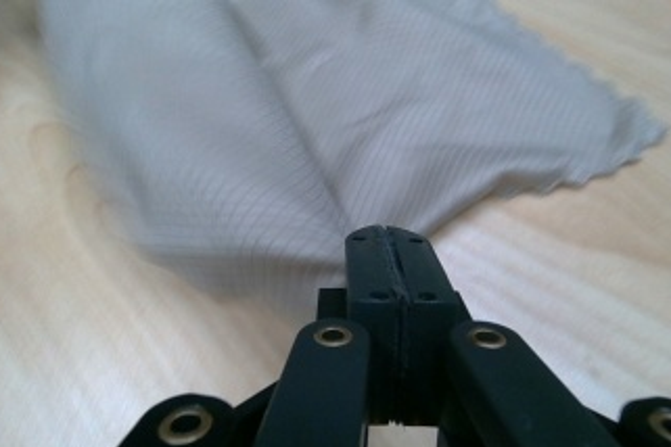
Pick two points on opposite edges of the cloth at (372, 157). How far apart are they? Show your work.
Actual span ≈ 20.1 cm
Endpoints: (88, 157), (636, 157)
Span in pixels = 636 - 88 = 548 px
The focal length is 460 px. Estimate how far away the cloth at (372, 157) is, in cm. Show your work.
Depth = focal length · actual span / span in pixels = 460 · 20.1 / 548 = 16.9 cm
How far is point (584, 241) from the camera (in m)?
0.153
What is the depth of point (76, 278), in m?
0.147
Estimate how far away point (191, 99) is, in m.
0.152
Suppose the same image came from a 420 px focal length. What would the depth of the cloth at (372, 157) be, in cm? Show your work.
Depth = focal length · actual span / span in pixels = 420 · 20.1 / 548 = 15.4 cm
